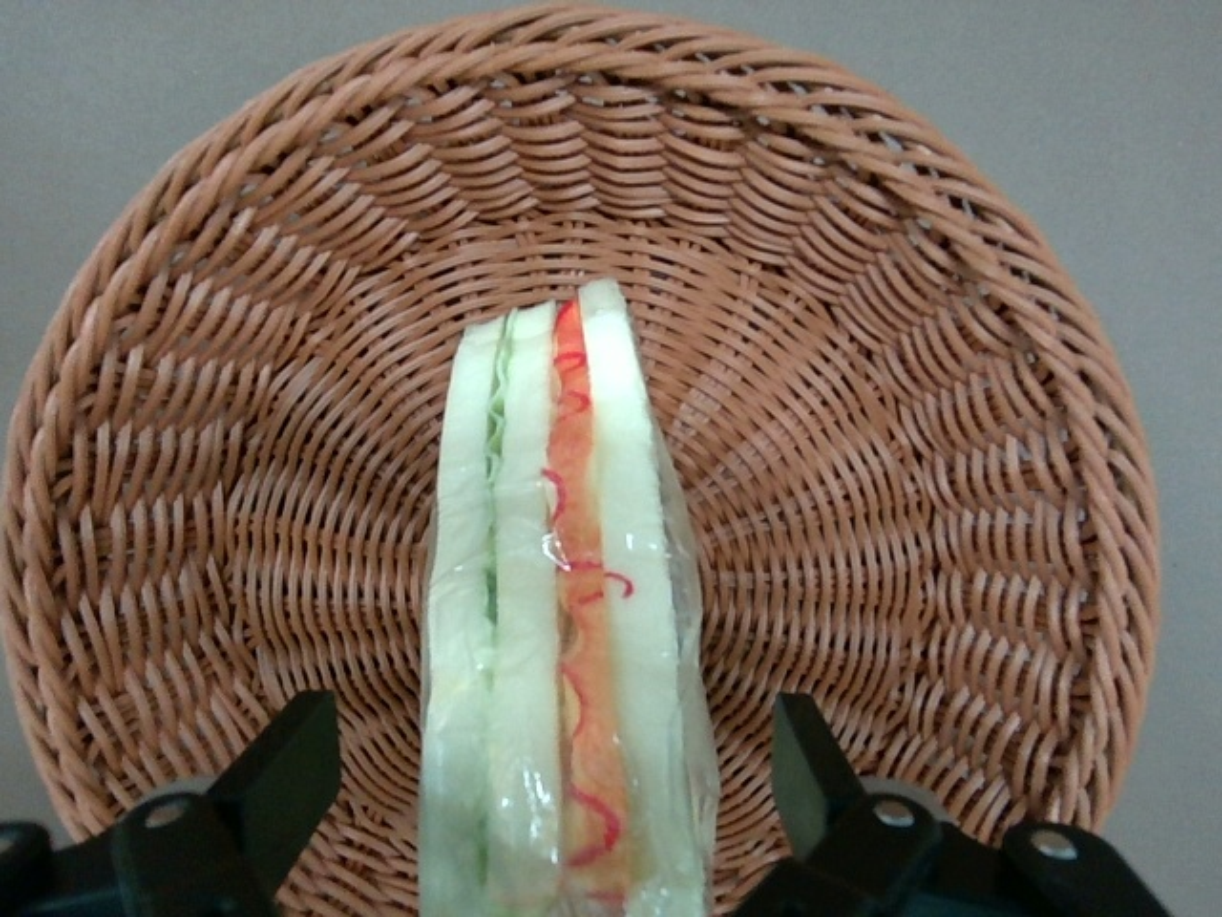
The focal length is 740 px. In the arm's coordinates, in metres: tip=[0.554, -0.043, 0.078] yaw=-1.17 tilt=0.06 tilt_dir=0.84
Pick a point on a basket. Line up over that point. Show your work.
Basket: at (892, 402)
Where the gripper would land: (561, 705)
Error right in the image ≈ 0.093 m
Error up in the image ≈ 0.064 m
Image right, in the arm's axes = (cos(yaw), sin(yaw)) = (cos(-1.17), sin(-1.17)) = (0.390, -0.921)
Image up, in the arm's axes = (-sin(yaw), cos(yaw)) = (0.921, 0.390)
Move = error right · image right + error up · image up = 0.093 · (0.390, -0.921) + 0.064 · (0.921, 0.390) = (0.095, -0.061) m
New position = tip + move = (0.554, -0.043) + (0.095, -0.061) = (0.649, -0.104) m
Length of the move = √(0.095² + (-0.061)²) = 0.113 m
Lined up to begin with (within 0.02 m)? 0.113 ≥ 0.02, so no
